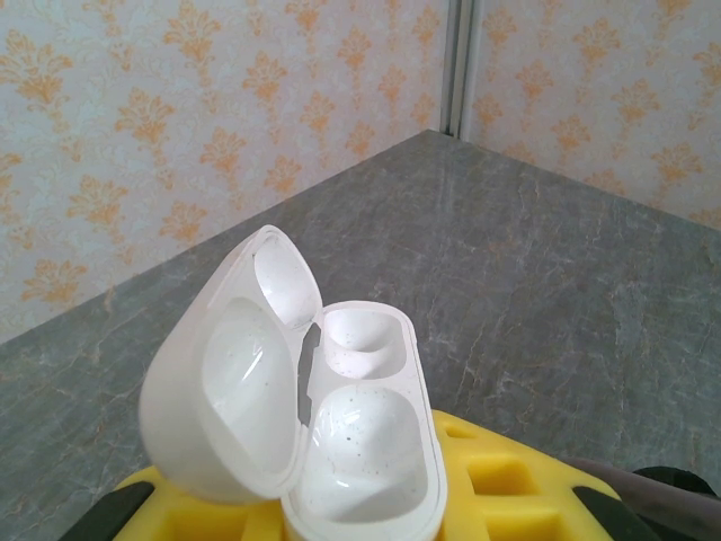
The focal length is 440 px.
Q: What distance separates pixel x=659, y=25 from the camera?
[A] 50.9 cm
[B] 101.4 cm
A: [A]
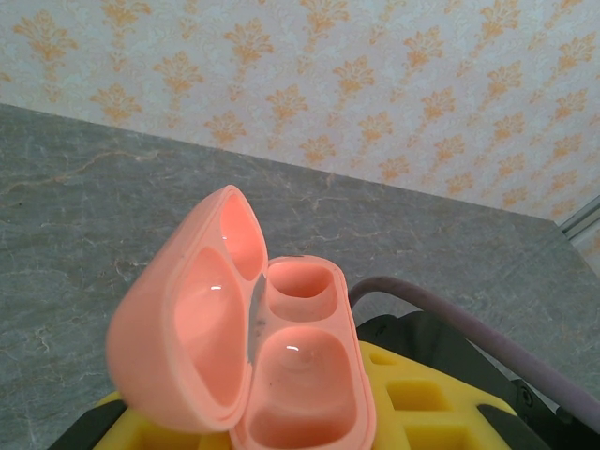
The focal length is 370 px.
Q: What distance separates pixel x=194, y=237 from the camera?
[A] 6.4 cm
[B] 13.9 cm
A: [A]
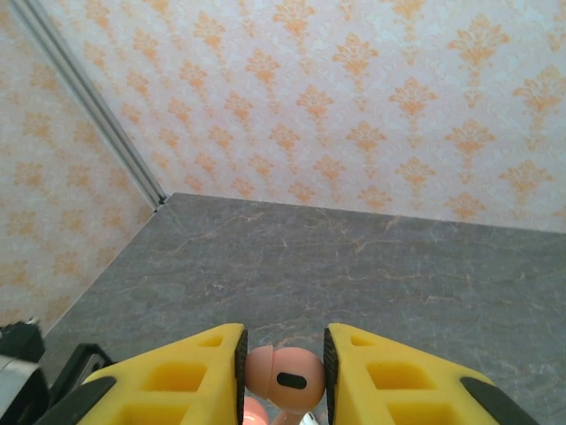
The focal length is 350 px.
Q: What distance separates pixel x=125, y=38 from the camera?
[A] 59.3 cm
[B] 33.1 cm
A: [A]
